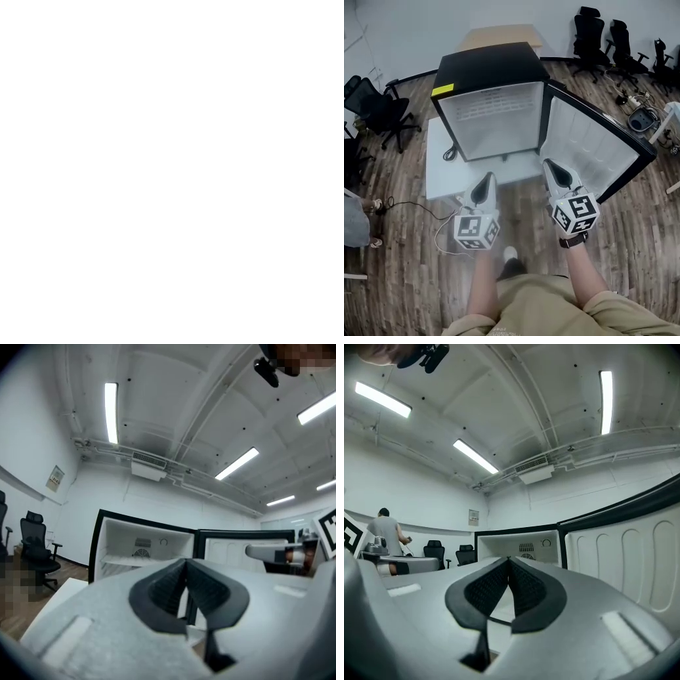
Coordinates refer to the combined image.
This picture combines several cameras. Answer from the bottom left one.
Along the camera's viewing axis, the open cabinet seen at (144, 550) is 0.536 m out.
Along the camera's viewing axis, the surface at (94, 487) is 2.520 m out.
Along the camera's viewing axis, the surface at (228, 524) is 3.436 m out.
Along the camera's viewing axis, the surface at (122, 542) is 0.498 m out.
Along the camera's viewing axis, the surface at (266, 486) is 2.725 m out.
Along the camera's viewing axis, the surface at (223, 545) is 0.348 m out.
